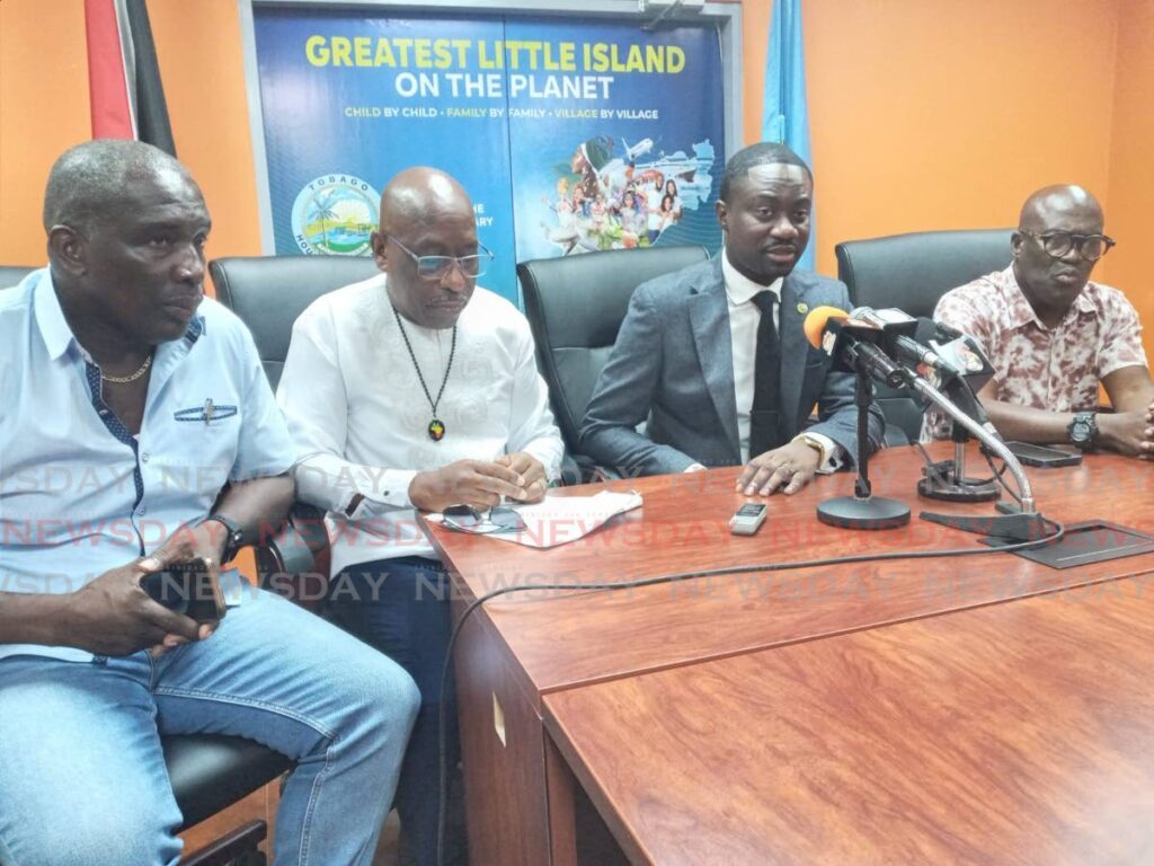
Query: Is the distance from the camera to point <77, 736> smaller than the distance from the camera to the eyeglasses with dark frames at <447, 262>?
Result: yes
Query: Is the distance from the camera to the white paper on table at <559, 519> smaller than the distance from the camera to the black beaded necklace at <433, 403>?
Result: yes
Query: Is the distance from the camera to the gooseneck microphone at <951, 376> smaller than the distance from the camera to point <254, 281>?
Result: yes
Query: Is the distance from the camera to point <618, 465> smaller than the distance from the camera to point <115, 292>?
Result: no
